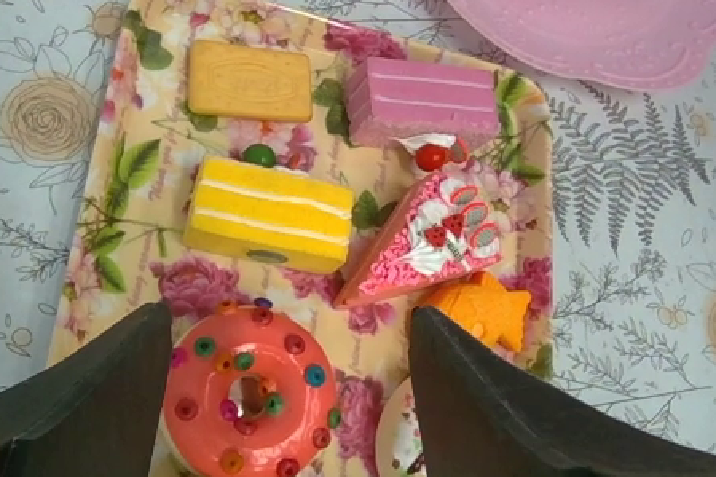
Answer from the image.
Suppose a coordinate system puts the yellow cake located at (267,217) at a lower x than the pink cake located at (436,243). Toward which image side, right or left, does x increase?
right
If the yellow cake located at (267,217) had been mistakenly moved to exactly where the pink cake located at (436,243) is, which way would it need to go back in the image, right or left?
left
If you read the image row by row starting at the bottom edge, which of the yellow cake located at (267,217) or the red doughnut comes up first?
the red doughnut
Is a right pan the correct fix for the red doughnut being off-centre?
no
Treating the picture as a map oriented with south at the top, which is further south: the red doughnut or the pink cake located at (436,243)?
the pink cake
